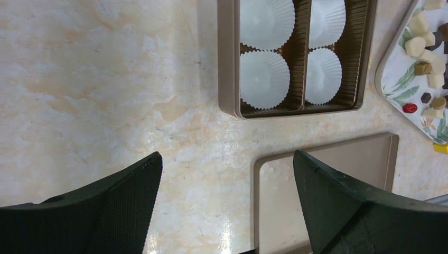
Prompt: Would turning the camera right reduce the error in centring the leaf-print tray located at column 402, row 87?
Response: yes

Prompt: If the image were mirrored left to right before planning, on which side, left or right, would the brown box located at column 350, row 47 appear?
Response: left

